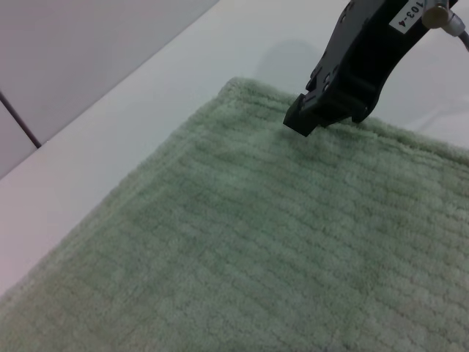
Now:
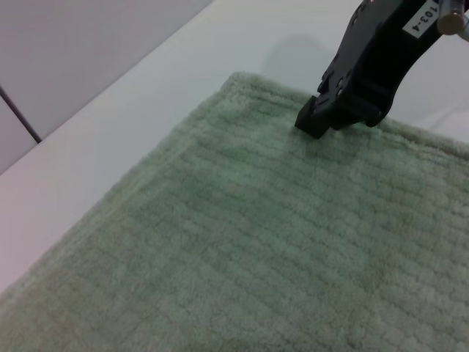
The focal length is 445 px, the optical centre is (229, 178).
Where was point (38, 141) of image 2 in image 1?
[38, 146]
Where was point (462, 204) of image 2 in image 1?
[456, 208]
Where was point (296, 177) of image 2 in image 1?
[292, 180]
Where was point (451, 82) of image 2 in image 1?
[446, 87]
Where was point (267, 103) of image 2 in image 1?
[264, 108]
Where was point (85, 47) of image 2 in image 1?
[85, 53]
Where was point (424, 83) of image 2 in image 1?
[419, 89]
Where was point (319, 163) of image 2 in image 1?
[316, 167]
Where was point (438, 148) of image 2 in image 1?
[432, 152]
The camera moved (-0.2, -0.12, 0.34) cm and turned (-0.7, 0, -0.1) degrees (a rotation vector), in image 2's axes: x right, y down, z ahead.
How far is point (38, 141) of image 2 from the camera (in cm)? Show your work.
Same point in image 1: (38, 146)
Lens distortion: small
Corrected for the turn = (38, 146) rotated by (0.7, 0, 0.1) degrees = (38, 140)
Parallax in y = 140 - 141 = -1 px, too small to triangulate
Estimated depth ≈ 37.2 cm
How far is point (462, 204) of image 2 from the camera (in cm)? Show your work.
Same point in image 1: (456, 208)
Lens distortion: small
Corrected for the turn = (456, 208) rotated by (0.7, 0, 0.1) degrees = (456, 203)
Parallax in x = 456 - 462 = -6 px, too small to triangulate
Estimated depth ≈ 24.8 cm
